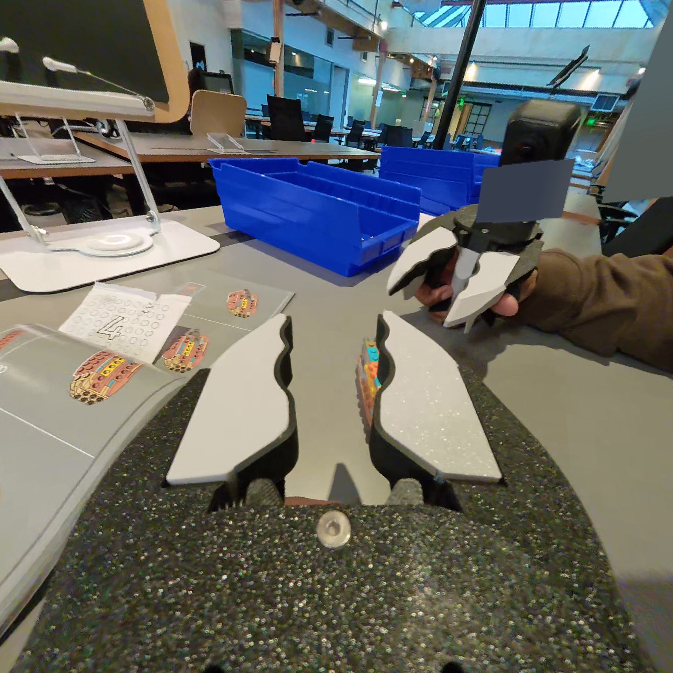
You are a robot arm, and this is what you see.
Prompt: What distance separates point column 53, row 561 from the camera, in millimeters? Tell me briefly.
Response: 123 mm from the camera.

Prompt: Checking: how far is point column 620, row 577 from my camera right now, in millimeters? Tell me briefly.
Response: The depth is 157 mm.

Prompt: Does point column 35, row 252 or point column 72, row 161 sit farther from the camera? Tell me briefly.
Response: I'd go with point column 72, row 161.

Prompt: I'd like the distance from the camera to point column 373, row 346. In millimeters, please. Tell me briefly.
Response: The depth is 229 mm.

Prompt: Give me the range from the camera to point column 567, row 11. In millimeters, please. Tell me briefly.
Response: It's roughly 4750 mm from the lens.

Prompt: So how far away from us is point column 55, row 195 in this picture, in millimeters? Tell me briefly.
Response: The camera is 1204 mm from point column 55, row 195.

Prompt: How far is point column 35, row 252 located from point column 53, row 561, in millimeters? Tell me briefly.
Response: Just about 386 mm.

